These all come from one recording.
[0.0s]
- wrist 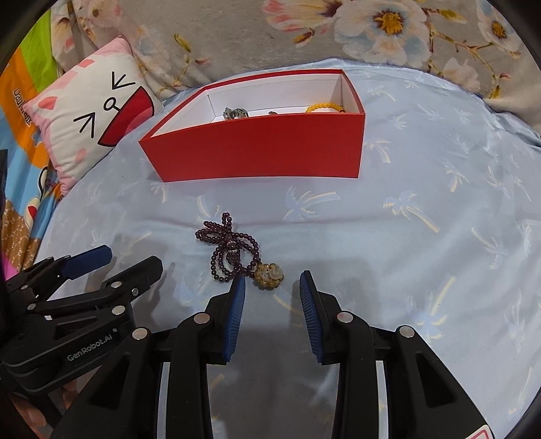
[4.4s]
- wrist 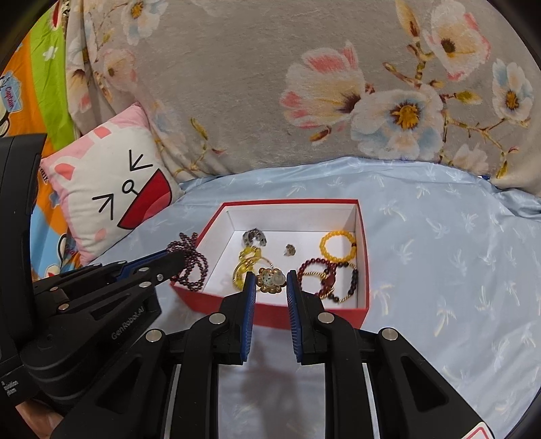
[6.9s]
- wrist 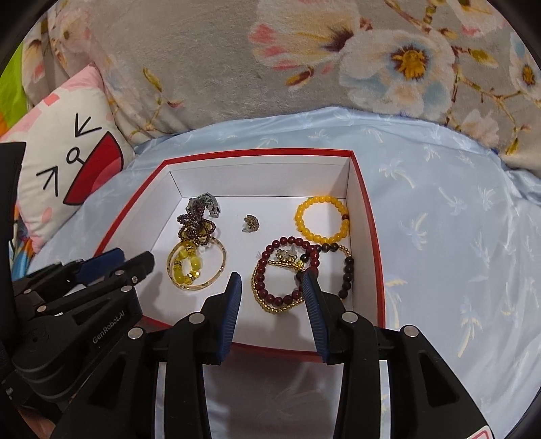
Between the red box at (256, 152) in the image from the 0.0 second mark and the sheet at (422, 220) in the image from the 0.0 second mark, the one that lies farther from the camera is the red box.
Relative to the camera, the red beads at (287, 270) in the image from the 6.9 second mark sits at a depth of 18.6 cm.
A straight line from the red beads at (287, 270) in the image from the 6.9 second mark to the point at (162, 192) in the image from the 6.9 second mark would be 18.5 cm long.
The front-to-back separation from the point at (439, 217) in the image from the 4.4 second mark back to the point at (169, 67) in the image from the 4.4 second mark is 4.6 cm.
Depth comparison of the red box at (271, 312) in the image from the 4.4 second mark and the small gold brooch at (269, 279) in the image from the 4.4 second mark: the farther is the red box.
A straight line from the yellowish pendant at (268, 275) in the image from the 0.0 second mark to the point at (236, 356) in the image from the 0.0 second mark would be 5.8 cm long.
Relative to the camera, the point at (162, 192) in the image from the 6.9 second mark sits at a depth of 24.1 cm.
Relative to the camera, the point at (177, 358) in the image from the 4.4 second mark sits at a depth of 6.0 cm.
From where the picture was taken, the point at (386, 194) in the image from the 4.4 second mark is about 35.5 cm away.
